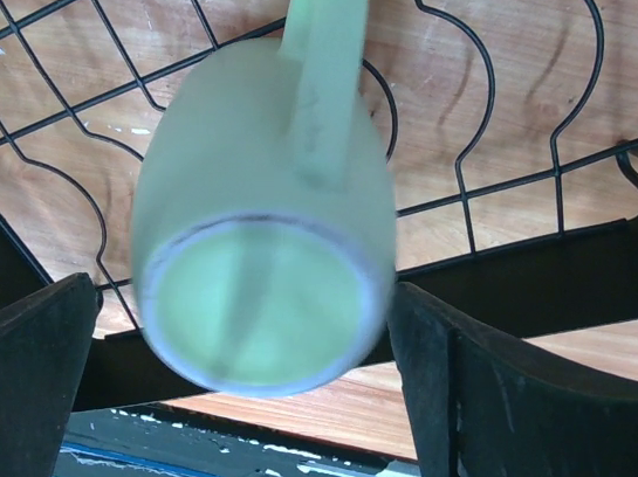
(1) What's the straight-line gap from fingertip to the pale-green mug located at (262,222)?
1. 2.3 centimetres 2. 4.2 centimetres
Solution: 2.
